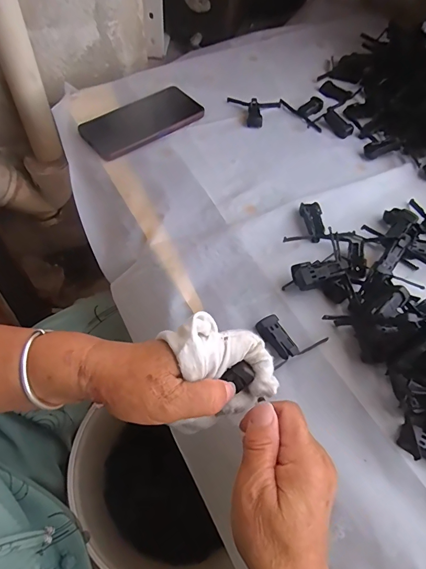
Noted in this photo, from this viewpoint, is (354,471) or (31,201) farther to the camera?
(31,201)

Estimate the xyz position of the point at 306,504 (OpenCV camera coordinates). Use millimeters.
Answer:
(54, 127, 212)

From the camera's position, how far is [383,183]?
0.487m

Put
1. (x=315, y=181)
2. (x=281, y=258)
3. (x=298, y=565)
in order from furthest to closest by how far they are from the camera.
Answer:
(x=315, y=181)
(x=281, y=258)
(x=298, y=565)

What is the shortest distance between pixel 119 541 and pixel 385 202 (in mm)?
614

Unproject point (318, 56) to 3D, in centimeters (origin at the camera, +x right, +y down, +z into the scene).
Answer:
(17.8, -38.1, 66.1)

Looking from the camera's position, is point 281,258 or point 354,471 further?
point 281,258

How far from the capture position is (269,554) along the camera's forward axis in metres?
0.208

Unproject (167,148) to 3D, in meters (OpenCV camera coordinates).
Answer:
(-0.059, -0.177, 0.504)

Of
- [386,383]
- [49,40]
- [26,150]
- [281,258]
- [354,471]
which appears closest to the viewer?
[354,471]

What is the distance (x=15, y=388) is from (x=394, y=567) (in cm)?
29.5

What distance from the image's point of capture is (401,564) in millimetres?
258

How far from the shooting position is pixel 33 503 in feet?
1.014

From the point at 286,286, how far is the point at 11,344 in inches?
10.22

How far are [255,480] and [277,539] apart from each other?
0.032 meters

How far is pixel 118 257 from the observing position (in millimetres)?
432

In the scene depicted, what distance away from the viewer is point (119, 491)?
0.596 m

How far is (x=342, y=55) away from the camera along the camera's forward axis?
2.170ft

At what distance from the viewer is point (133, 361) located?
0.245 meters

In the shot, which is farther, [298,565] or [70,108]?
[70,108]

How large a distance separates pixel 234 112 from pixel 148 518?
638 mm

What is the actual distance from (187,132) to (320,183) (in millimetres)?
193

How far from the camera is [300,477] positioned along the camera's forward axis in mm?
218
